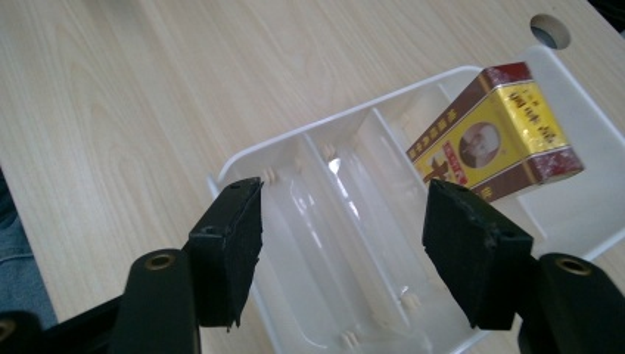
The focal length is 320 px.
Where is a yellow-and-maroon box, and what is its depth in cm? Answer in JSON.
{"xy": [493, 148], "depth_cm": 16.0}
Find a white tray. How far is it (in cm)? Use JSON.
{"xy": [353, 297], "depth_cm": 22.5}
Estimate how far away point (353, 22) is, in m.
0.31
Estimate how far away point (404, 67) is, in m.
0.30
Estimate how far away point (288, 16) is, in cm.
30.4
